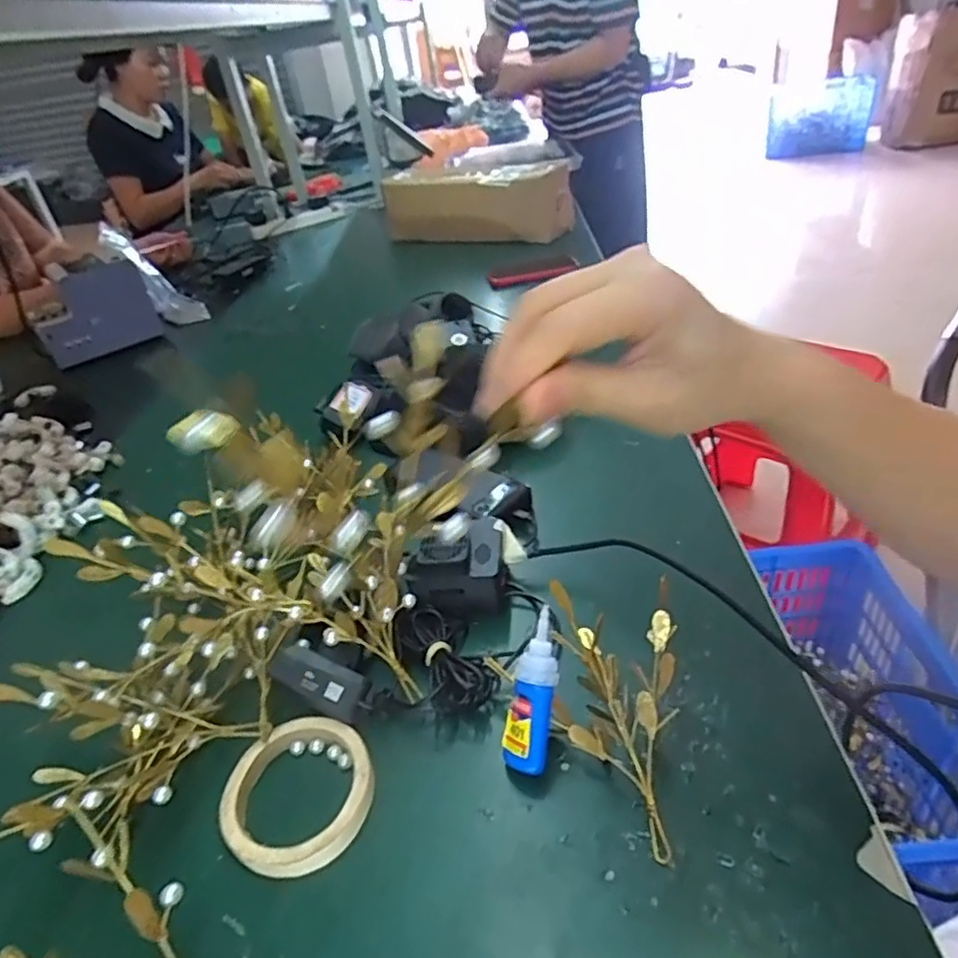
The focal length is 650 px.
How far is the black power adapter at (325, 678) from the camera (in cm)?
46.9
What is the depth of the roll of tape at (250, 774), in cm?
42.6
